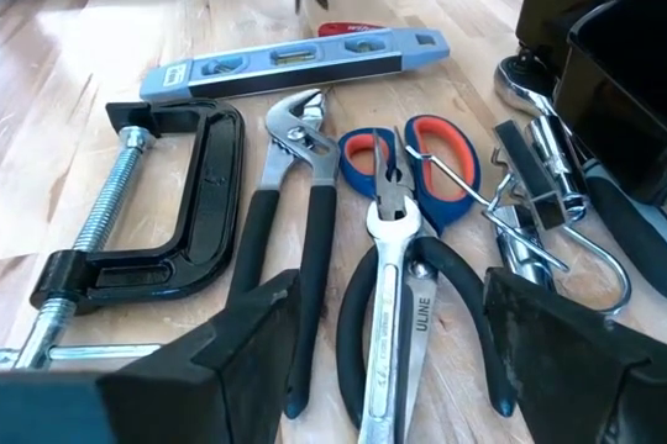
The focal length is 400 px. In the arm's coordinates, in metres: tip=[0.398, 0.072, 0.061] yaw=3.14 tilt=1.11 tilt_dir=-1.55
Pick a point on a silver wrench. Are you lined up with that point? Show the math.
Silver wrench: pixel (387, 327)
Spot straight below the gripper: (392, 368)
Gap right in the picture ≈ -0.001 m
Gap up in the picture ≈ 0.015 m
Picture right, in the arm's axes = (cos(yaw), sin(yaw)) = (cos(3.14), sin(3.14)) = (-1.000, 0.002)
Picture up, in the arm's axes = (-sin(yaw), cos(yaw)) = (-0.002, -1.000)
Move = gap right * picture right + gap up * picture up = -0.001 * (-1.000, 0.002) + 0.015 * (-0.002, -1.000) = (0.001, -0.015) m
Target = tip + move = (0.398, 0.072) + (0.001, -0.015) = (0.399, 0.057) m
Length of the move = sqrt(0.001^2 + (-0.015)^2) = 0.015 m
Lined up (within 0.02 m)? 0.015 < 0.02, so yes
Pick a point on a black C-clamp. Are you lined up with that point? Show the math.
Black C-clamp: pixel (214, 204)
Spot straight below the gripper: (392, 368)
Gap right in the picture ≈ -0.088 m
Gap up in the picture ≈ 0.090 m
Picture right, in the arm's axes = (cos(yaw), sin(yaw)) = (cos(3.14), sin(3.14)) = (-1.000, 0.002)
Picture up, in the arm's axes = (-sin(yaw), cos(yaw)) = (-0.002, -1.000)
Move = gap right * picture right + gap up * picture up = -0.088 * (-1.000, 0.002) + 0.090 * (-0.002, -1.000) = (0.088, -0.090) m
Target = tip + move = (0.398, 0.072) + (0.088, -0.090) = (0.486, -0.018) m
Length of the move = sqrt(0.088^2 + (-0.090)^2) = 0.126 m
Lined up (within 0.02 m)? 0.126 >= 0.02, so no
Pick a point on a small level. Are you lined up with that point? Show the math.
Small level: pixel (295, 61)
Spot straight below the gripper: (392, 368)
Gap right in the picture ≈ -0.056 m
Gap up in the picture ≈ 0.222 m
Picture right, in the arm's axes = (cos(yaw), sin(yaw)) = (cos(3.14), sin(3.14)) = (-1.000, 0.002)
Picture up, in the arm's axes = (-sin(yaw), cos(yaw)) = (-0.002, -1.000)
Move = gap right * picture right + gap up * picture up = -0.056 * (-1.000, 0.002) + 0.222 * (-0.002, -1.000) = (0.056, -0.222) m
Target = tip + move = (0.398, 0.072) + (0.056, -0.222) = (0.454, -0.150) m
Length of the move = sqrt(0.056^2 + (-0.222)^2) = 0.229 m
Lined up (within 0.02 m)? 0.229 >= 0.02, so no
